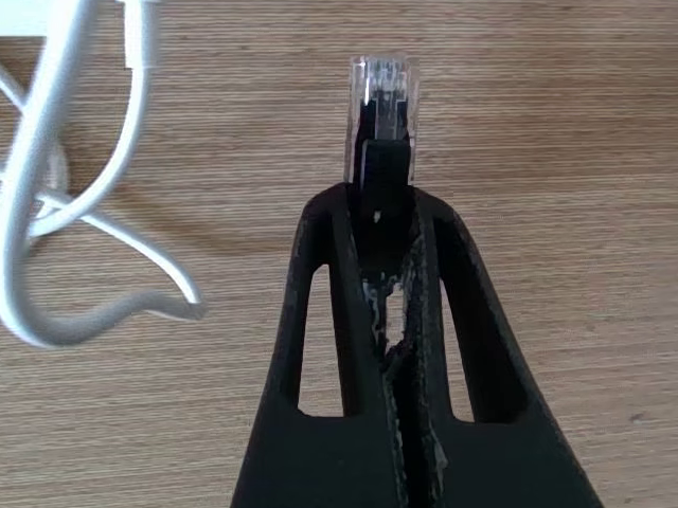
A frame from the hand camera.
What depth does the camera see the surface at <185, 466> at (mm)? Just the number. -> 161
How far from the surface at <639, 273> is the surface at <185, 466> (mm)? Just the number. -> 118
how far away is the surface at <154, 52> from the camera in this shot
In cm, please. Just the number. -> 11.4
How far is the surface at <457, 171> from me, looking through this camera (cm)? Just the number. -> 15.4
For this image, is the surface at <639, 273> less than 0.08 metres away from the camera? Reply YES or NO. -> NO
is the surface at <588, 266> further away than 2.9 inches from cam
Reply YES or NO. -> YES
